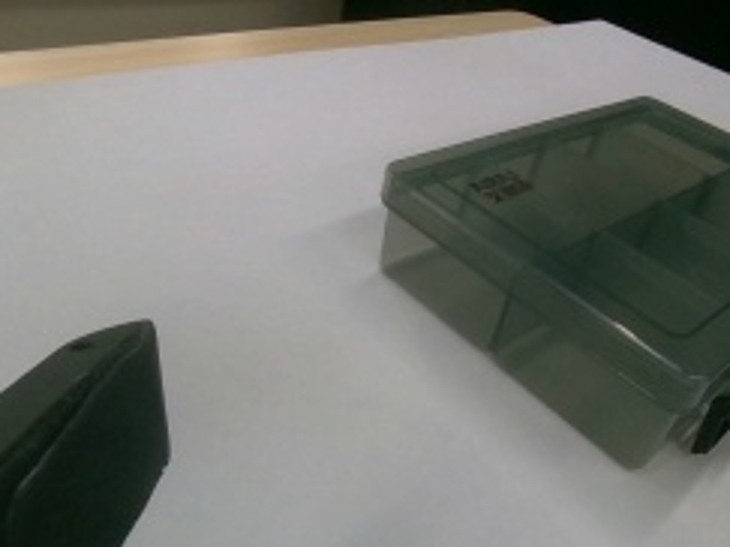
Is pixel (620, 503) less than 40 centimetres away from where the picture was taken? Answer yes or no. Yes.
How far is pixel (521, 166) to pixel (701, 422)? 125 millimetres.
